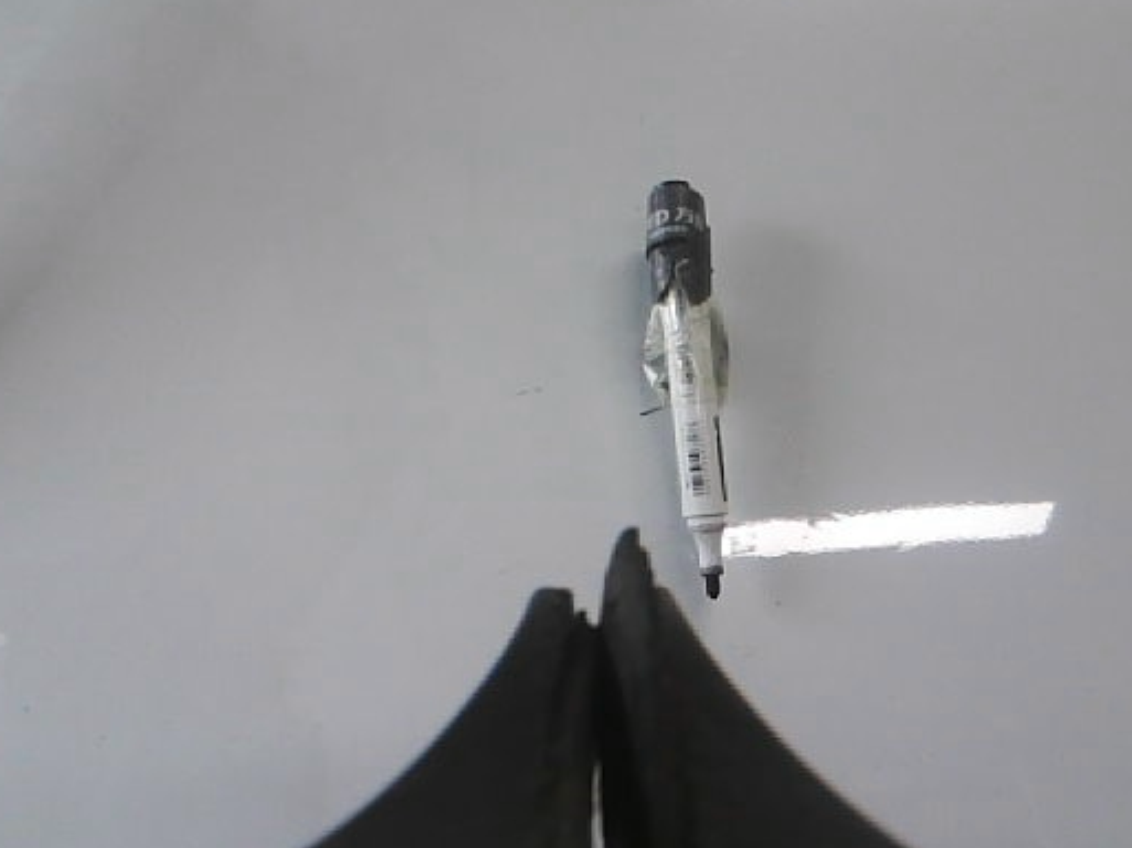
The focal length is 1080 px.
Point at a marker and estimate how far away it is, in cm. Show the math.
Location: (687, 378)
Edges: (685, 182), (685, 520)
Size in pixels = 520 − 182 = 338 px
Actual size ≈ 11.0 cm
Depth = focal length × actual size ÷ size in pixels = 1080 × 11.0 ÷ 338 = 35.1 cm
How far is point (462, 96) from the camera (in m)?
0.397
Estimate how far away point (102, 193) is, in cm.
39.4
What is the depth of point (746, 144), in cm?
39.0
